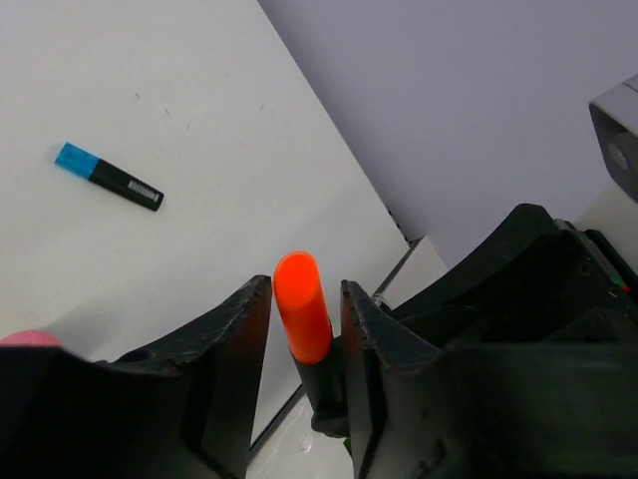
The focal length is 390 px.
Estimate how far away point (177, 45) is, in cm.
51.1
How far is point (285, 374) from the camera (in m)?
0.484
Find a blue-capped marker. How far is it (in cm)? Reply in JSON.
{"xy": [72, 159], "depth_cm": 38.2}
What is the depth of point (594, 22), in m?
0.454
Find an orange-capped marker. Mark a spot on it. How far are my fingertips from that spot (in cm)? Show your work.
Where the fingertips would meet: pixel (303, 286), depth ≈ 14.9 cm
Orange-capped marker: pixel (297, 288), depth ≈ 13.0 cm
Ahead = object depth − fingertip depth = 13.0 − 14.9 = -1.9 cm
Right of the fingertips ≈ -0.1 cm
Down from the fingertips ≈ -0.1 cm
Straight-line distance = √(ahead² + right² + down²) = √((-1.9)² + (-0.1)² + (-0.1)²) = 1.9 cm
